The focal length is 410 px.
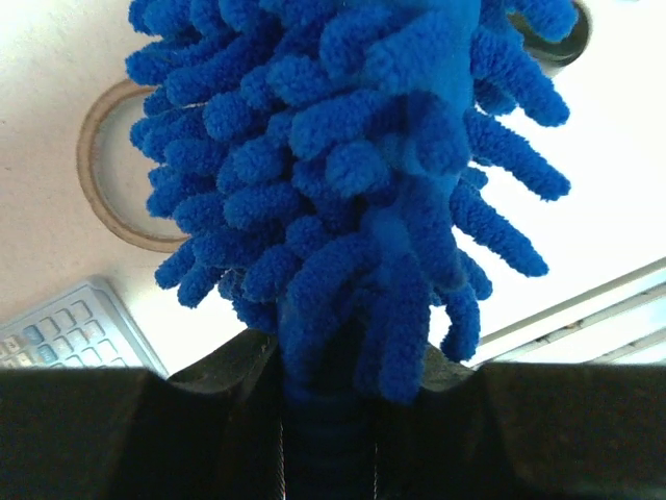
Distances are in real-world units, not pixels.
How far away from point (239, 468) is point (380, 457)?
4.4cm

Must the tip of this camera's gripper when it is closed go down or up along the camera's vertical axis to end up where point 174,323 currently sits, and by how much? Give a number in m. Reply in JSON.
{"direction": "down", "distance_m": 0.026}

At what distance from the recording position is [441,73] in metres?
0.075

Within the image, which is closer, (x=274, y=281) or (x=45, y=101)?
(x=274, y=281)

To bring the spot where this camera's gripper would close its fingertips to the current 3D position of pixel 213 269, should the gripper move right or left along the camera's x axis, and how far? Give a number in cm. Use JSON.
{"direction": "left", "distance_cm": 2.8}

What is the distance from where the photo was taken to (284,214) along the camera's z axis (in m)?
0.088

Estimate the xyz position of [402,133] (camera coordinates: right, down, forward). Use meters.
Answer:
(0.013, -0.022, 0.077)

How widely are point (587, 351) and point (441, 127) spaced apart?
25.2 centimetres

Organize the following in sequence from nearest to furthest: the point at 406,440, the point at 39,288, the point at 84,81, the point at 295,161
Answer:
the point at 406,440 → the point at 295,161 → the point at 84,81 → the point at 39,288

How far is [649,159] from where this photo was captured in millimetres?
234

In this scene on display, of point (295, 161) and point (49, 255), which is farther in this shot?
point (49, 255)

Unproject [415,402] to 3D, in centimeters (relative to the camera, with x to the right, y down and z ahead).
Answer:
(1.2, 2.3, 6.0)

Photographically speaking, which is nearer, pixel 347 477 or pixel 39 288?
pixel 347 477

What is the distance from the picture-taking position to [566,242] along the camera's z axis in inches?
9.57

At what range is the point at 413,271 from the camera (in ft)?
0.263

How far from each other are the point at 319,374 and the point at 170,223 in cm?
17.3

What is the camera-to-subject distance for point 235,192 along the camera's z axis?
8.9 cm

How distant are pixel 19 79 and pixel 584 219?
1.063 ft

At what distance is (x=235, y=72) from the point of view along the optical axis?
91 mm

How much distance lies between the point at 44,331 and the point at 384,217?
232mm

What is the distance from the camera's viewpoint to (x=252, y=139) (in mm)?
90

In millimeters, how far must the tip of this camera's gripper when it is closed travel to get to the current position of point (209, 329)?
125

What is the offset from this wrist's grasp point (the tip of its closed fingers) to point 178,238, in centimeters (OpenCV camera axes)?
(-8.6, -2.4, 8.2)

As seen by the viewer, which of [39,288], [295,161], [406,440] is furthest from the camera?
[39,288]

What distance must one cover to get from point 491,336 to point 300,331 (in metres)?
0.202

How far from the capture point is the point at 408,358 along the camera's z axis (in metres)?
0.075

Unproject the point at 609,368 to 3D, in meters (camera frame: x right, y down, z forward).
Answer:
(0.024, 0.010, 0.035)
